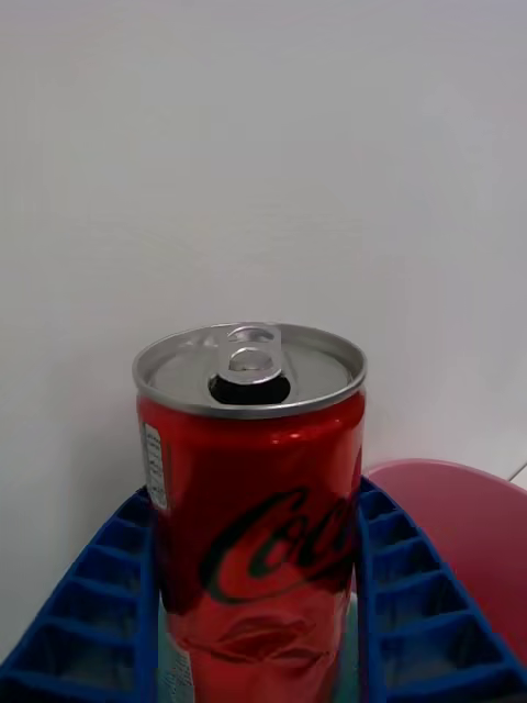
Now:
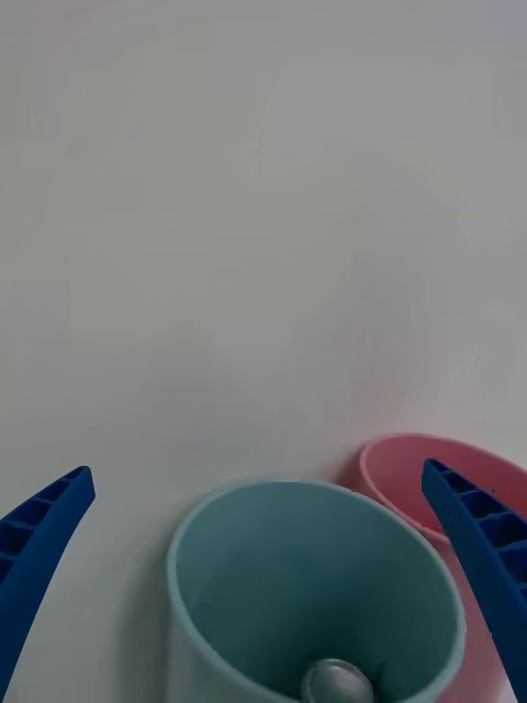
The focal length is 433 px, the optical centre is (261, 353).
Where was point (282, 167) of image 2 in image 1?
[169, 117]
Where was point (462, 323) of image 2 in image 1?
[467, 315]
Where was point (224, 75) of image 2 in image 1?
out of view
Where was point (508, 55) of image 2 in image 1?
out of view
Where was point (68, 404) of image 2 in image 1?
out of view
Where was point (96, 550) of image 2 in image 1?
out of view
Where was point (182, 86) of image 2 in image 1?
out of view
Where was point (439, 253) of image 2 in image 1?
[440, 230]
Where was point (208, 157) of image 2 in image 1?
out of view
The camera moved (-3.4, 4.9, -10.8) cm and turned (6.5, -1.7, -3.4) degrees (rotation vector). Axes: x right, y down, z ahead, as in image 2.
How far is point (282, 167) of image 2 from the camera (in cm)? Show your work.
Match in image 1: (169, 117)
Lens distortion: small
Corrected for the turn = (169, 117) rotated by (-6.5, 1.7, 3.4) degrees = (199, 174)
Disparity in x = 199 − 282 = -83 px
Pixels from centre = 199 − 261 = -62 px
Depth = (focal length × move right − pixels from centre × move ahead) / disparity = (433 × (-3.4) − (-62) × (-10.8)) / (-83) = (-1472.2 − 669.6) / (-83) = -2141.8 / (-83) = 25.8 cm
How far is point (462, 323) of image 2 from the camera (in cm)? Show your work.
Match in image 1: (467, 315)
Lens distortion: small
Corrected for the turn = (467, 315) rotated by (-6.5, 1.7, 3.4) degrees = (483, 377)
Disparity in y = 377 − 323 = 54 px
Pixels from centre = 377 − 353 = 24 px
Depth = (focal length × move down − pixels from centre × move ahead) / disparity = (433 × 4.9 − 24 × (-10.8)) / 54 = (2121.7 − (-259.2)) / 54 = 2380.9 / 54 = 44.1 cm
